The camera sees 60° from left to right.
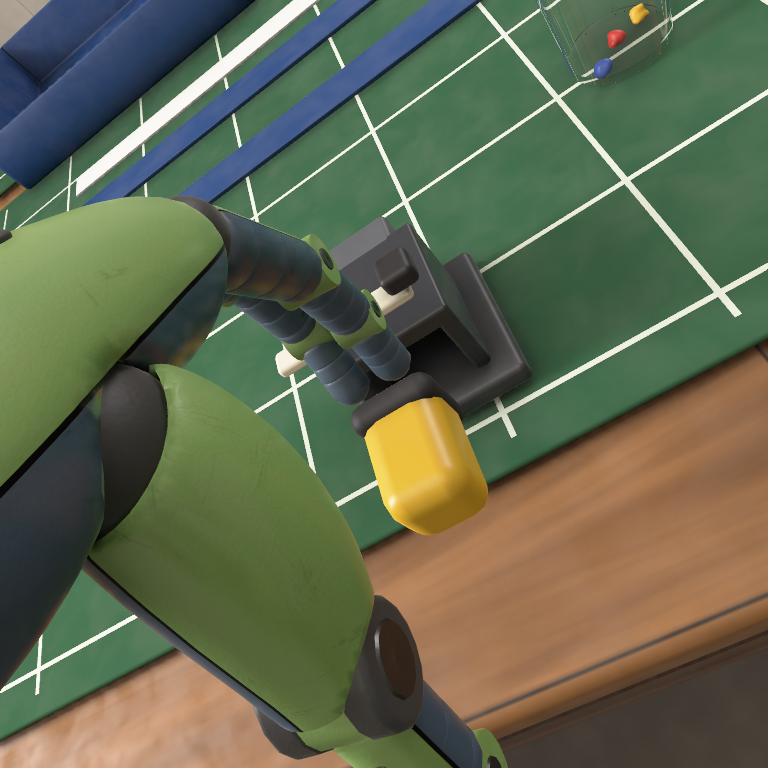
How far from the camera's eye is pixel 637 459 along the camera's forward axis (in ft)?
1.304

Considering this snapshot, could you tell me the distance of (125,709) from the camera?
1.686 feet

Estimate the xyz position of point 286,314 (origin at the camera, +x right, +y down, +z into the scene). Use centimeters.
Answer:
(-3.0, -2.1, 20.6)

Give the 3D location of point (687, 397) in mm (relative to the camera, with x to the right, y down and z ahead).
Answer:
(181, 8, 399)

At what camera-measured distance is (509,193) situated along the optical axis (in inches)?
20.95

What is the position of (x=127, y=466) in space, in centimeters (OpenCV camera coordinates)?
(-2.9, 0.9, 7.6)

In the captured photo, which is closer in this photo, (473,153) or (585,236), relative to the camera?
(585,236)

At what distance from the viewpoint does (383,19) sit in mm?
751

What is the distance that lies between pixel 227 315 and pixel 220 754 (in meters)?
0.378

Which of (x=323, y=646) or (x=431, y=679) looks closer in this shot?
(x=323, y=646)

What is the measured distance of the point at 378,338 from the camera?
0.211 m

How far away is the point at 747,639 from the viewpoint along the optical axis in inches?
14.50

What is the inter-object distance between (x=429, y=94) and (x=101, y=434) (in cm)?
64.2

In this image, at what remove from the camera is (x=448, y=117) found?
2.016 feet

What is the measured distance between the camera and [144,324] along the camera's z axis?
0.087m

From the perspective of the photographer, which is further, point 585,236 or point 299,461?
point 585,236

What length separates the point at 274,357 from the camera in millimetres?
590

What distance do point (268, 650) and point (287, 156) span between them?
2.310ft

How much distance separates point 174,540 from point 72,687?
1.835 feet

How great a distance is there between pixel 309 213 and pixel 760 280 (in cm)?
41.0

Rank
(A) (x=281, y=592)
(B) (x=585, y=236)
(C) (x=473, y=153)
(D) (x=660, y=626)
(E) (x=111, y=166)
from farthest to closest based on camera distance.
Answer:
(E) (x=111, y=166) > (C) (x=473, y=153) > (B) (x=585, y=236) > (D) (x=660, y=626) > (A) (x=281, y=592)

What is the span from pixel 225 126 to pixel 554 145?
468mm

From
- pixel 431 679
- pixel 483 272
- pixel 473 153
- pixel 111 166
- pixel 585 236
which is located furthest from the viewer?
pixel 111 166
